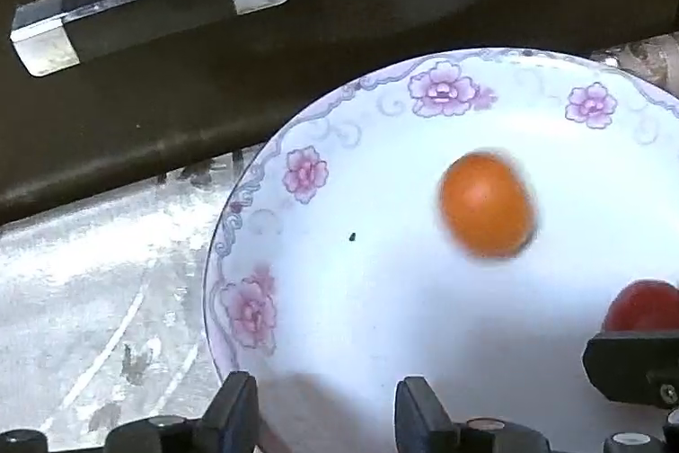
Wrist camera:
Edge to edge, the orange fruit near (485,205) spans 30 mm.
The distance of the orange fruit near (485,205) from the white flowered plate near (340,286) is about 55 mm.
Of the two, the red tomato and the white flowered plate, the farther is the white flowered plate.
